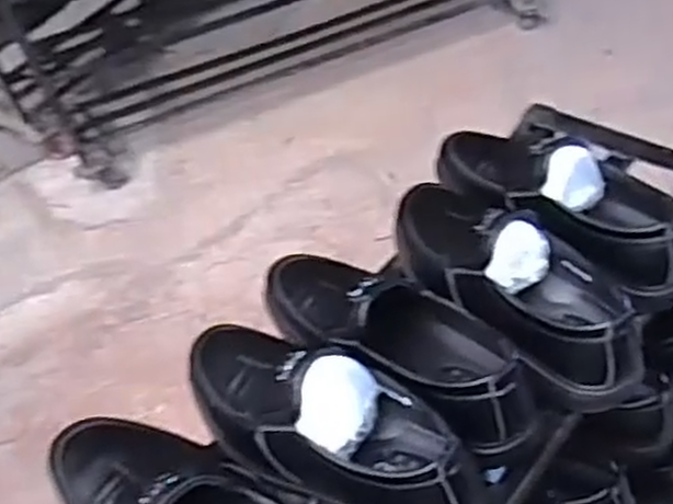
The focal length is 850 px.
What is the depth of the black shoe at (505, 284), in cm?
67.9
